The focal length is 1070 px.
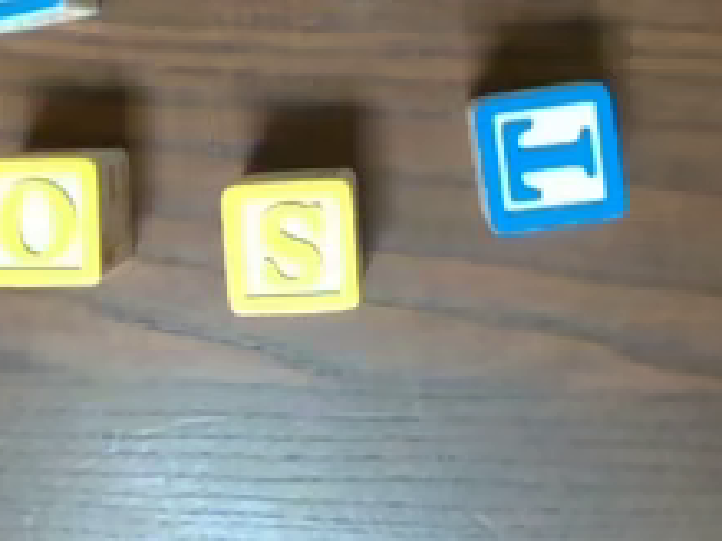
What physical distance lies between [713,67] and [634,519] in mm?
116

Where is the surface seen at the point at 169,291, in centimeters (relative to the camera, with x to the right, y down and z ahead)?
(-5.0, 0.5, 27.9)

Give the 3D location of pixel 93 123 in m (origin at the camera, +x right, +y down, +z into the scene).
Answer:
(-0.069, -0.038, 0.272)

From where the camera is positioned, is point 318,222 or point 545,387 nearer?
point 318,222

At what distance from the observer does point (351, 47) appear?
26.6cm

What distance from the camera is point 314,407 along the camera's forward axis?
0.283 metres

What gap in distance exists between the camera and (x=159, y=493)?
0.949 feet

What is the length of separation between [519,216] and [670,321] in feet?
0.195

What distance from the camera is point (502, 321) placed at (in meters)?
0.277

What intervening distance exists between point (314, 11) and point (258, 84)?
2.3 centimetres

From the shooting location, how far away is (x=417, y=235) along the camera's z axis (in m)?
0.274

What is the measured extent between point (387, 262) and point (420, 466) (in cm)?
5.4

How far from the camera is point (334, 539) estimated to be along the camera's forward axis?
289 millimetres

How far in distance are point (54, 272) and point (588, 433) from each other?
13.9cm

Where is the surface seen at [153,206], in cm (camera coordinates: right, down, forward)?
(-5.4, -1.7, 27.5)

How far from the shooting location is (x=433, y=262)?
27.5cm

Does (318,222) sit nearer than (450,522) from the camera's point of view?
Yes

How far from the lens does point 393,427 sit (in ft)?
0.929

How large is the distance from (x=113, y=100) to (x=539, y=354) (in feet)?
0.415

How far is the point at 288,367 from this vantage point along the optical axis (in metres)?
0.282
